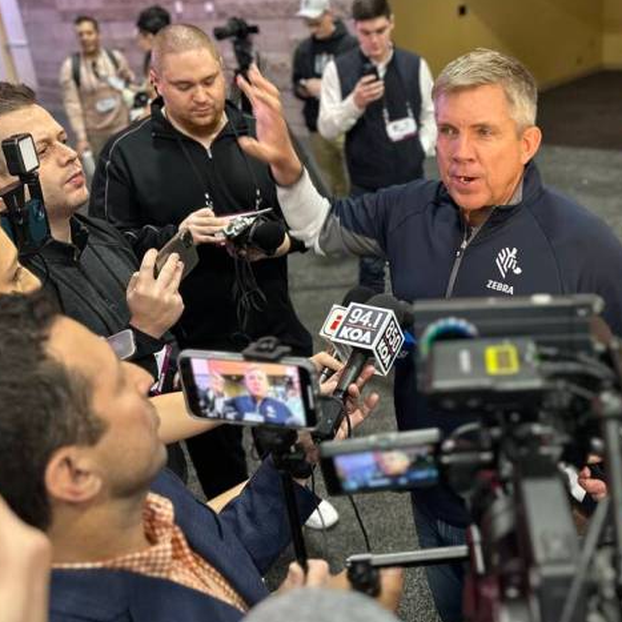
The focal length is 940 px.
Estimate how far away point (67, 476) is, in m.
0.916
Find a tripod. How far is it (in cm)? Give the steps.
Position in the image: (284, 450)
Endpoints: (263, 338), (305, 573)
Apparent span = √((305 − 263)² + (573 − 338)²) = 239 px
Actual span ≈ 26.4 cm
Depth = focal length × actual span ÷ apparent span = 940 × 26.4 ÷ 239 = 103.8 cm
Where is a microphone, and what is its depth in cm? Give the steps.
Position in the image: (366, 348)
Endpoints: (320, 436), (392, 296)
Apparent span = √((392 − 320)² + (436 − 296)²) = 157 px
Actual span ≈ 20.2 cm
Depth = focal length × actual span ÷ apparent span = 940 × 20.2 ÷ 157 = 120.9 cm
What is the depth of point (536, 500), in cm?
75.2
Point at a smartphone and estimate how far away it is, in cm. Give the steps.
Position in the image: (248, 389)
Endpoints: (180, 378), (314, 401)
Apparent span = √((314 − 180)² + (401 − 378)²) = 136 px
Actual span ≈ 14.7 cm
Depth = focal length × actual span ÷ apparent span = 940 × 14.7 ÷ 136 = 101.6 cm
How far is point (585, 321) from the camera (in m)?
0.855
